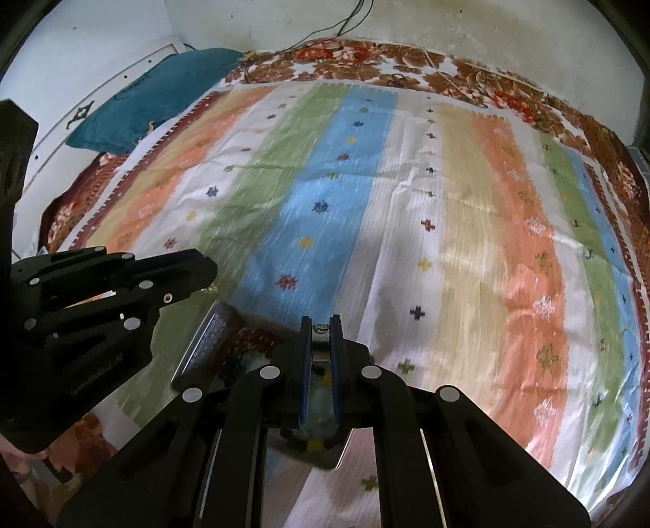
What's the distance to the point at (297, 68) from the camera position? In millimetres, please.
632
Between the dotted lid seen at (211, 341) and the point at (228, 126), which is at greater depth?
point at (228, 126)
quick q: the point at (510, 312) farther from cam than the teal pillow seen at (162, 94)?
No.
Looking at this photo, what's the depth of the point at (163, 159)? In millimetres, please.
456
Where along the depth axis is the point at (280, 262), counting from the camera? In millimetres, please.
290
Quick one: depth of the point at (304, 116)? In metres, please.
0.460
